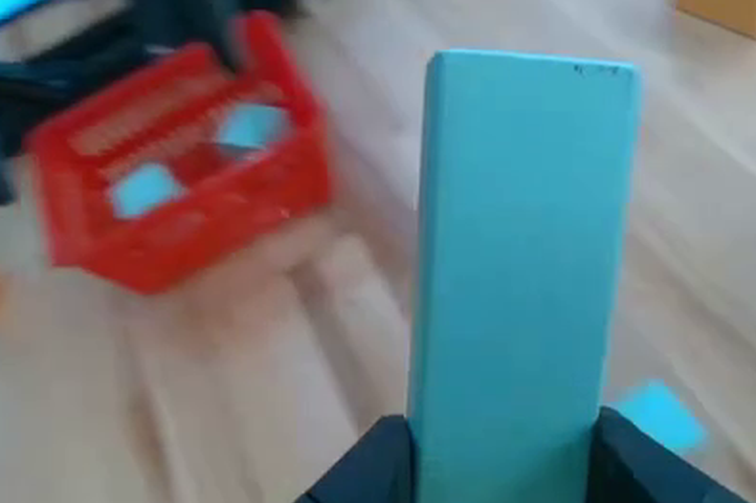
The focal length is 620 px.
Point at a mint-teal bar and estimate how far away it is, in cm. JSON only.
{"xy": [527, 113], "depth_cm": 8.8}
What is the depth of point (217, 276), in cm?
34.7
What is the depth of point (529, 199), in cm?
9.0
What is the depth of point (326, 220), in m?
0.347
